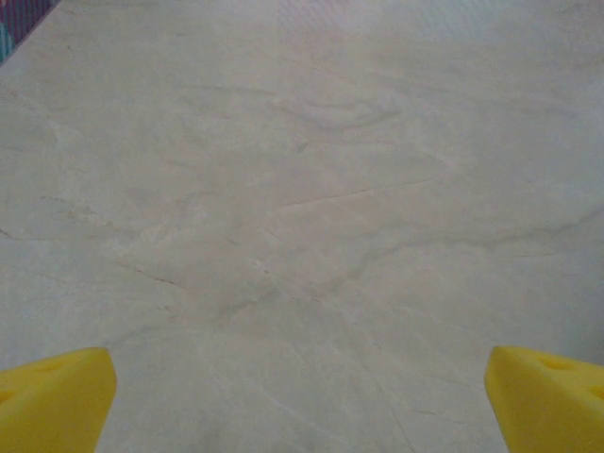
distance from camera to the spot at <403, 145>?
26.7 centimeters
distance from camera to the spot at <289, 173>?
25.0 centimeters
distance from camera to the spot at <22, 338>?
18.6 centimeters
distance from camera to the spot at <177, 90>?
29.5 centimeters
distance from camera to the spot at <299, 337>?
19.0 centimeters
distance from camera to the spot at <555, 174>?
25.6 centimeters
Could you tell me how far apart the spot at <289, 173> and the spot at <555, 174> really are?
18.6 centimeters
